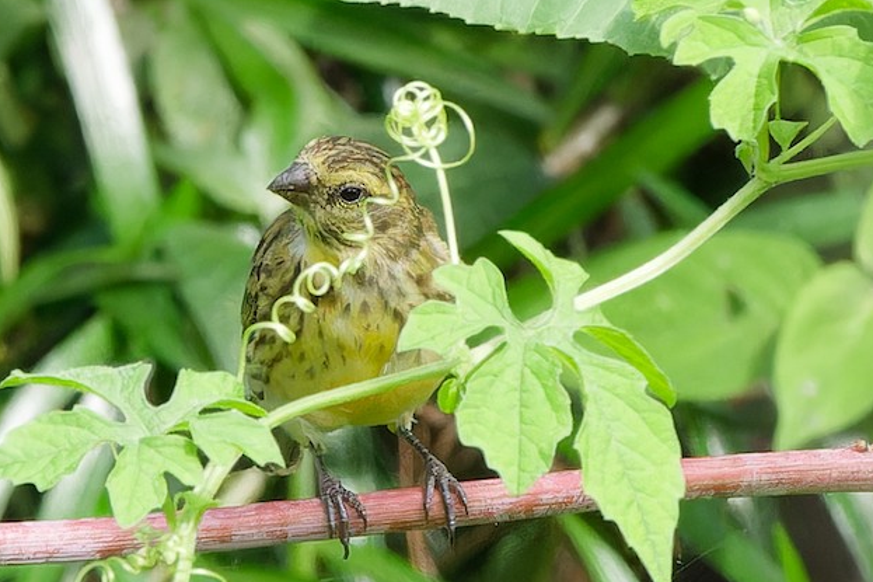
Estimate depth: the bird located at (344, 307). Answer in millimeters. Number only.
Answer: 613
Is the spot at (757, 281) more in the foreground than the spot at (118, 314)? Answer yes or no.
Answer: Yes.
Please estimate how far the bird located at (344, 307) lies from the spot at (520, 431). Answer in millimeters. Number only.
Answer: 183
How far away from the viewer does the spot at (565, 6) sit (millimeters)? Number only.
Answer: 468
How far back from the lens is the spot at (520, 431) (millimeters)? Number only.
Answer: 432
